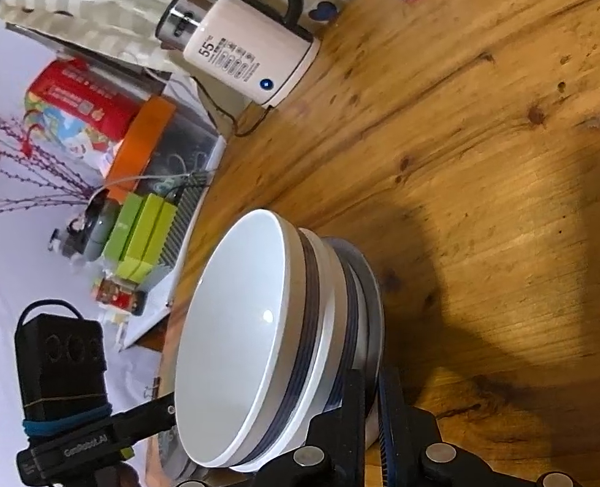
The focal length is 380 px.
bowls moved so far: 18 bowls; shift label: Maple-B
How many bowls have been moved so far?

So far, 18 bowls have been moved.

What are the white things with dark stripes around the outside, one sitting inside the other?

They are stacked bowls.

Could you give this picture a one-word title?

Stacked

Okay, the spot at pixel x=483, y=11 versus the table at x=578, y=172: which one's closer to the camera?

the table at x=578, y=172

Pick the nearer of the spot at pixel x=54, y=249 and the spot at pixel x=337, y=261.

the spot at pixel x=337, y=261

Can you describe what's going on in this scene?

A black gripper reaches toward a stack of striped white bowls on a wooden surface, with another black device on the far side of the stack. A pale kettle-like container marked 55° stands farther back. Beyond it is a cluttered area with a red package, bright green boxes and some thin reddish branches.

